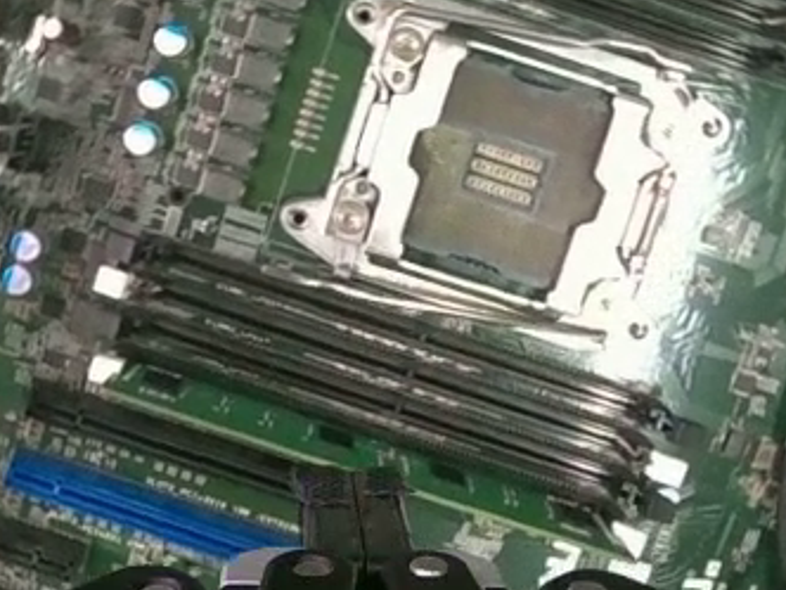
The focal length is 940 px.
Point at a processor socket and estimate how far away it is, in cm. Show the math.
Location: (512, 152)
Endpoints: (350, 120), (660, 224)
Size in pixels = √((660 - 350)² + (224 - 120)²) = 327 px
True size ≈ 8.4 cm
Distance from the camera = focal length · true size / size in pixels = 940 · 8.4 / 327 = 24.1 cm
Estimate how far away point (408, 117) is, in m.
0.24
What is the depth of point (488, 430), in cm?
24.9
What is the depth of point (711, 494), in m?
0.25
